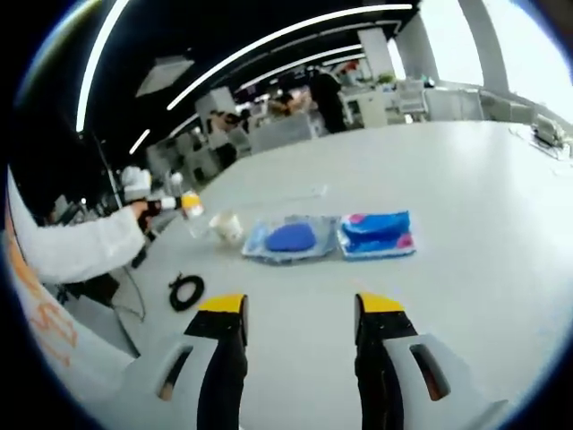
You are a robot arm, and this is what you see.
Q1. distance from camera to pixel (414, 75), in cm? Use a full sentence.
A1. Pixel (414, 75) is at a depth of 343.7 centimetres.

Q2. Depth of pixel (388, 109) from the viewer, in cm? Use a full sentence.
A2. The range from the camera to pixel (388, 109) is 256.8 centimetres.

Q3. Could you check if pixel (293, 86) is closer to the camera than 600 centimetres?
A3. yes

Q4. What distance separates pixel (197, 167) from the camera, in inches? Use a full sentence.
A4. Seen from the camera, pixel (197, 167) lies at a depth of 163.9 inches.

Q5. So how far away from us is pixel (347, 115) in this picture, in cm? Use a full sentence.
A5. Seen from the camera, pixel (347, 115) lies at a depth of 263.1 centimetres.

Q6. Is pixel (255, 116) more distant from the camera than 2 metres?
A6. yes

